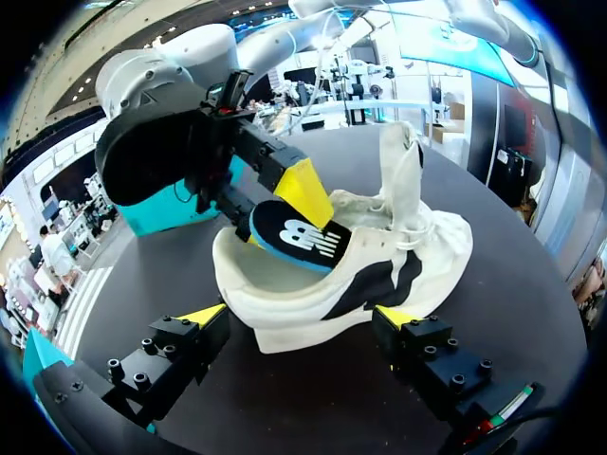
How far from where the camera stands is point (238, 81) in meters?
0.092

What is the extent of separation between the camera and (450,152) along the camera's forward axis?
4.695 feet

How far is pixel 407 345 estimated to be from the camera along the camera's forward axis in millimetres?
60

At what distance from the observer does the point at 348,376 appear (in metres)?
0.146

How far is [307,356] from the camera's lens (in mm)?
170

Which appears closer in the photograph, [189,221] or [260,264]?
[260,264]

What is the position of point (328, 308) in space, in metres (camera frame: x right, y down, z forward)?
(0.020, 0.055, 0.138)

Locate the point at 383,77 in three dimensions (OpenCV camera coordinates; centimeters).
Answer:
(115.7, -218.8, 201.6)

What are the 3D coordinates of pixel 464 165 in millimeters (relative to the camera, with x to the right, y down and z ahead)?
(1587, -655, 1394)

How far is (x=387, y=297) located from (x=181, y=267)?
32.3 cm

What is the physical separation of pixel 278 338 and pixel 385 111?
5.473m

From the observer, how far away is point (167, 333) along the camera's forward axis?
59 millimetres

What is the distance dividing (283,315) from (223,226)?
0.957 ft

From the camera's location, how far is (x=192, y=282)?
27.4cm

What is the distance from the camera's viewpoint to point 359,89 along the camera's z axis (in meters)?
2.356

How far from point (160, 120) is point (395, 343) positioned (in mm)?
171

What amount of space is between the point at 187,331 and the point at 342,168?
49.2 centimetres

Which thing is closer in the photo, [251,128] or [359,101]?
[251,128]

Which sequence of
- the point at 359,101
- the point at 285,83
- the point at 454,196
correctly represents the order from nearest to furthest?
1. the point at 454,196
2. the point at 359,101
3. the point at 285,83

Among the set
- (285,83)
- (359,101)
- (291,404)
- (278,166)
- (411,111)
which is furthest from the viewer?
(285,83)

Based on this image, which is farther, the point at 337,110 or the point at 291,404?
the point at 337,110

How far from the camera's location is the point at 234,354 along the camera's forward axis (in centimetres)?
18.0

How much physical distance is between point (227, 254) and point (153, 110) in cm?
11.7
